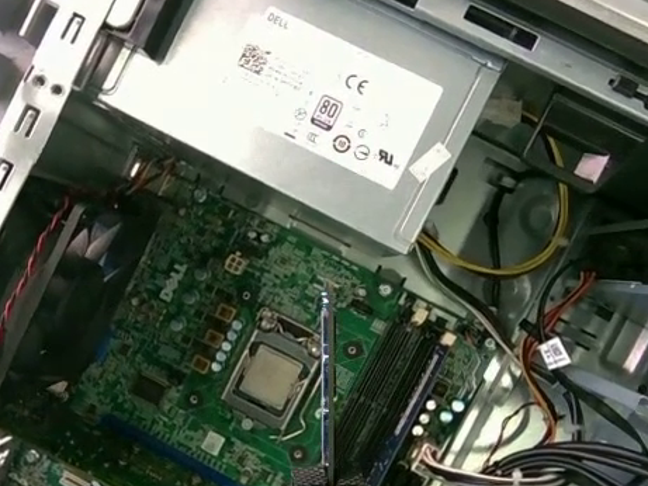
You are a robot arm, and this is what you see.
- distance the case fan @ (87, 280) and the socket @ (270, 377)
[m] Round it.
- Somewhere around 0.14 meters.
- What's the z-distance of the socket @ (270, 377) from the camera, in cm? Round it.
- It's roughly 34 centimeters from the lens.
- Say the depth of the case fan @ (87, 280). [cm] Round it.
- Approximately 25 centimeters.
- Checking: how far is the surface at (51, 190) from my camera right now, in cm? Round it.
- That's 22 centimeters.
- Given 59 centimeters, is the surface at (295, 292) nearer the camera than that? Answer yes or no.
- yes
